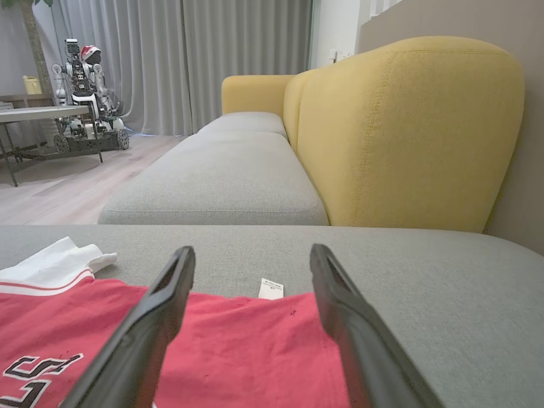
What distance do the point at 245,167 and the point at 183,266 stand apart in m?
0.777

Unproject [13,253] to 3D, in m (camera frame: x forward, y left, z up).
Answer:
(0.371, 0.366, -0.069)

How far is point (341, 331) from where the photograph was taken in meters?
0.078

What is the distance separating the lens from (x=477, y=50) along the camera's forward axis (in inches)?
20.92

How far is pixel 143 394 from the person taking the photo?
6.0 cm

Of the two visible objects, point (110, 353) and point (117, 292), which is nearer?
point (110, 353)

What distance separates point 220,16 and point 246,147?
288.1 centimetres

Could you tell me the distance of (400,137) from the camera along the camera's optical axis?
1.813ft

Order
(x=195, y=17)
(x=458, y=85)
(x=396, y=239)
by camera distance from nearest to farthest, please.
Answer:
(x=396, y=239) → (x=458, y=85) → (x=195, y=17)

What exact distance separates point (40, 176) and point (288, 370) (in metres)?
2.478

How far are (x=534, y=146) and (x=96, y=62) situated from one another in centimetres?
367.5

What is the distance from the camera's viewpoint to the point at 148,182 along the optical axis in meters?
0.730

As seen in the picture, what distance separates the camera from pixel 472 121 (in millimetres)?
541

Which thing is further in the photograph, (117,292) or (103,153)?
(103,153)

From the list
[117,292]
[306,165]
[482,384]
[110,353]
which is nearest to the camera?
[110,353]

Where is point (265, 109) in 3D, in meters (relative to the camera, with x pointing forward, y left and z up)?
(2.760, 0.064, 0.865)

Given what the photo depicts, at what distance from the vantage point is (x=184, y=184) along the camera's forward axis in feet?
2.375

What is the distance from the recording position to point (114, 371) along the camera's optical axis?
5.7 cm

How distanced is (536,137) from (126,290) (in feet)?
2.285

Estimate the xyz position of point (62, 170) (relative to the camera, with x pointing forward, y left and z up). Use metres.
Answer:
(2.145, 1.632, 0.270)

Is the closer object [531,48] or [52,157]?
[531,48]

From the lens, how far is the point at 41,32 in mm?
2837

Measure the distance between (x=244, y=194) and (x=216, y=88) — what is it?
3199 millimetres
